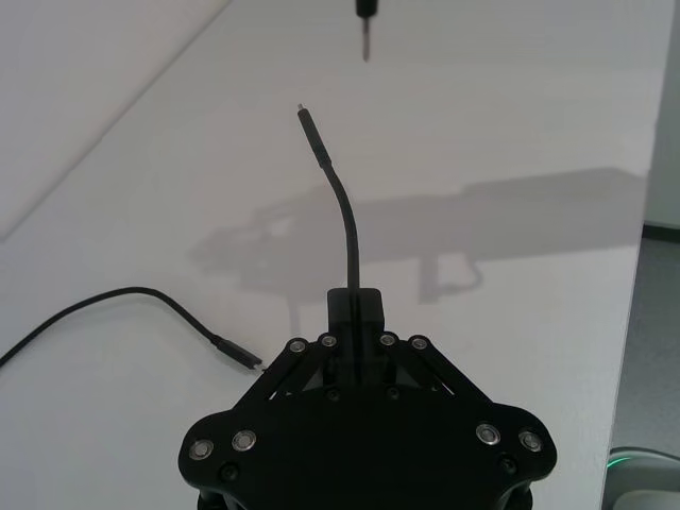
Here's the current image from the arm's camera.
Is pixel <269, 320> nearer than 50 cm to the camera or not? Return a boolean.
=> true
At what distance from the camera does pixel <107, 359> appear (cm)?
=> 28.4
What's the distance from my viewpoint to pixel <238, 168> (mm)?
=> 382
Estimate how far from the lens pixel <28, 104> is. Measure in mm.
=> 416
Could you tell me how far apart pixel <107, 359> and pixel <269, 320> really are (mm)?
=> 116
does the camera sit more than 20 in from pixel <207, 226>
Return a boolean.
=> false
